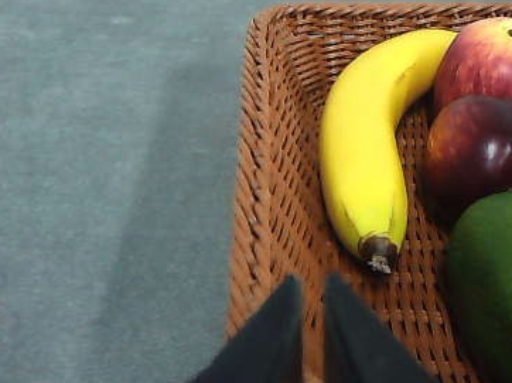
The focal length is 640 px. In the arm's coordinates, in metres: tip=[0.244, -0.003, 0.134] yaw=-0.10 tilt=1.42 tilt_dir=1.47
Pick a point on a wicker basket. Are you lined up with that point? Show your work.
Wicker basket: at (276, 209)
Where the gripper would land if lowered vertically: below the picture
Error right in the picture ~ -0.014 m
Error up in the picture ~ 0.109 m
Picture right, in the arm's axes = (cos(yaw), sin(yaw)) = (cos(-0.10), sin(-0.10)) = (0.995, -0.100)
Picture up, in the arm's axes = (-sin(yaw), cos(yaw)) = (0.100, 0.995)
Move = error right * picture right + error up * picture up = -0.014 * (0.995, -0.100) + 0.109 * (0.100, 0.995) = (-0.003, 0.110) m
Goal = tip + move = (0.244, -0.003) + (-0.003, 0.110) = (0.241, 0.107) m
Length of the move = sqrt((-0.003)**2 + 0.110**2) = 0.110 m
Lined up (within 0.02 m)? 0.110 >= 0.02, so no
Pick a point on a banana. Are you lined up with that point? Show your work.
Banana: at (367, 146)
Where the gripper would land if lowered vertically: below the picture
Error right in the picture ~ 0.024 m
Error up in the picture ~ 0.158 m
Picture right, in the arm's axes = (cos(yaw), sin(yaw)) = (cos(-0.10), sin(-0.10)) = (0.995, -0.100)
Picture up, in the arm's axes = (-sin(yaw), cos(yaw)) = (0.100, 0.995)
Move = error right * picture right + error up * picture up = 0.024 * (0.995, -0.100) + 0.158 * (0.100, 0.995) = (0.040, 0.155) m
Goal = tip + move = (0.244, -0.003) + (0.040, 0.155) = (0.284, 0.152) m
Length of the move = sqrt(0.040**2 + 0.155**2) = 0.160 m
Lined up (within 0.02 m)? 0.160 >= 0.02, so no
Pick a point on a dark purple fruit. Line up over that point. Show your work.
Dark purple fruit: at (497, 151)
Where the gripper would land if lowered vertically: below the picture
Error right in the picture ~ 0.076 m
Error up in the picture ~ 0.140 m
Picture right, in the arm's axes = (cos(yaw), sin(yaw)) = (cos(-0.10), sin(-0.10)) = (0.995, -0.100)
Picture up, in the arm's axes = (-sin(yaw), cos(yaw)) = (0.100, 0.995)
Move = error right * picture right + error up * picture up = 0.076 * (0.995, -0.100) + 0.140 * (0.100, 0.995) = (0.090, 0.132) m
Goal = tip + move = (0.244, -0.003) + (0.090, 0.132) = (0.334, 0.129) m
Length of the move = sqrt(0.090**2 + 0.132**2) = 0.160 m
Lined up to begin with (within 0.02 m)? 0.160 >= 0.02, so no
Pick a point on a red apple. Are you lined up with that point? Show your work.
Red apple: at (504, 62)
Where the gripper would land if lowered vertically: below the picture
Error right in the picture ~ 0.093 m
Error up in the picture ~ 0.202 m
Picture right, in the arm's axes = (cos(yaw), sin(yaw)) = (cos(-0.10), sin(-0.10)) = (0.995, -0.100)
Picture up, in the arm's axes = (-sin(yaw), cos(yaw)) = (0.100, 0.995)
Move = error right * picture right + error up * picture up = 0.093 * (0.995, -0.100) + 0.202 * (0.100, 0.995) = (0.113, 0.192) m
Goal = tip + move = (0.244, -0.003) + (0.113, 0.192) = (0.357, 0.189) m
Length of the move = sqrt(0.113**2 + 0.192**2) = 0.223 m
Lined up (within 0.02 m)? 0.223 >= 0.02, so no
